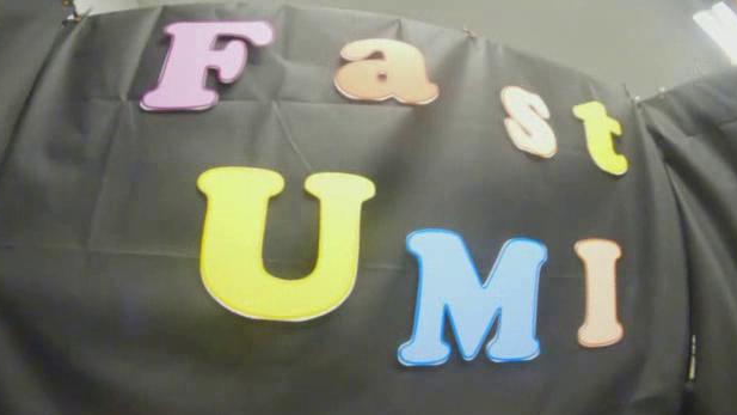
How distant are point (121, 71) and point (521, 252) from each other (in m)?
1.094

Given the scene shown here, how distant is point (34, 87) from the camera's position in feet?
2.152

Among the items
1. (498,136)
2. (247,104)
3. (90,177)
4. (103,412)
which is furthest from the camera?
(498,136)

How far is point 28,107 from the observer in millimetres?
632

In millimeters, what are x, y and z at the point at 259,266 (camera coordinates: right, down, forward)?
(-207, 125, 700)

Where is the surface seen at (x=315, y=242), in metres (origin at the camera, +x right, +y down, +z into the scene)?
(-0.105, 0.078, 0.759)

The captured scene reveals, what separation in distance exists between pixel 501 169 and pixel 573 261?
1.081 feet

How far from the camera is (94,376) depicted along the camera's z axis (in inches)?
20.89

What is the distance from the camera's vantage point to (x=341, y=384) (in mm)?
673

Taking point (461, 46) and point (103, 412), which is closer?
point (103, 412)

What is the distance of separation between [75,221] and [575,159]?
1264 mm

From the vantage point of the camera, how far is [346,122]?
33.85 inches

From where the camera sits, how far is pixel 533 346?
805 mm

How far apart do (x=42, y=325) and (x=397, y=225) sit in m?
0.781

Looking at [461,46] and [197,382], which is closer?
[197,382]

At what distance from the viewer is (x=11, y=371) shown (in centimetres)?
44.4

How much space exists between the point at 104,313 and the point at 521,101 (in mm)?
1182

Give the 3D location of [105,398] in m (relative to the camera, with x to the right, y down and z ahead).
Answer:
(-0.510, 0.415, 0.529)

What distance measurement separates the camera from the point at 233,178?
75.2 cm

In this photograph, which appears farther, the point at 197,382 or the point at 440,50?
the point at 440,50

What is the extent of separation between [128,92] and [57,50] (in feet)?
1.060

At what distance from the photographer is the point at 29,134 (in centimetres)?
61.7

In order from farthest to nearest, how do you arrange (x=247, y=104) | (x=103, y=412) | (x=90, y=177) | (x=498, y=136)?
1. (x=498, y=136)
2. (x=247, y=104)
3. (x=90, y=177)
4. (x=103, y=412)
